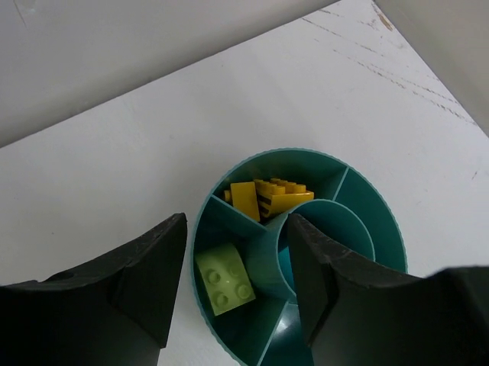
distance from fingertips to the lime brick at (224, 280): 0.075 m
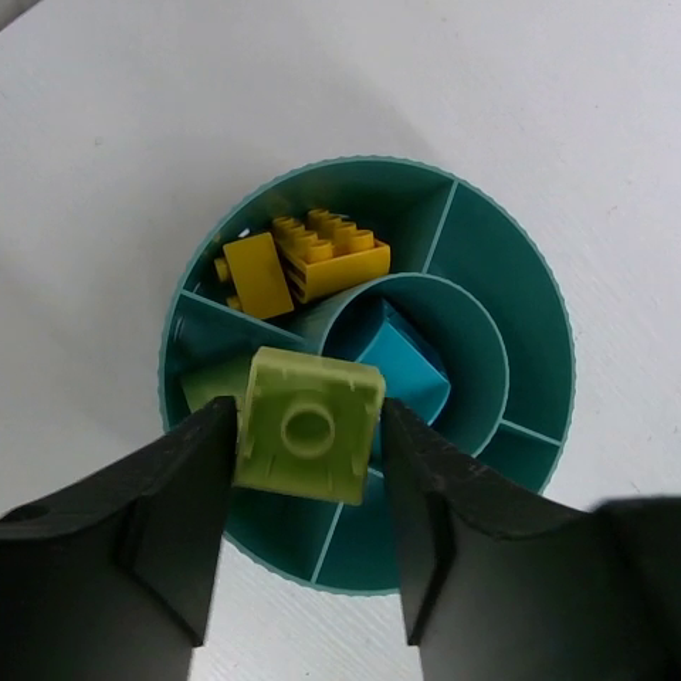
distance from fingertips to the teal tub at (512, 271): 0.112 m
